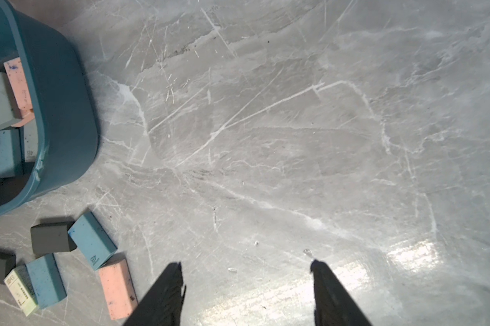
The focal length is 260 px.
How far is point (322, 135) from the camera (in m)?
0.201
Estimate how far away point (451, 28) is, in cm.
18.1
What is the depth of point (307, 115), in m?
0.203
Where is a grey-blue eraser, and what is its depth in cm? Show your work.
Location: (93, 241)
Edge pixels: (77, 219), (106, 260)
Span in pixels = sqrt((106 - 77)^2 + (260 - 219)^2) = 50 px
Real span ≈ 4.5 cm
Distance = focal length * real span / span in pixels = 260 * 4.5 / 50 = 23.4 cm
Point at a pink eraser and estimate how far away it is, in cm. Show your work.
Location: (116, 280)
Edge pixels: (104, 293), (132, 285)
Span in pixels = sqrt((132 - 104)^2 + (293 - 285)^2) = 29 px
Real span ≈ 2.7 cm
Distance = focal length * real span / span in pixels = 260 * 2.7 / 29 = 24.2 cm
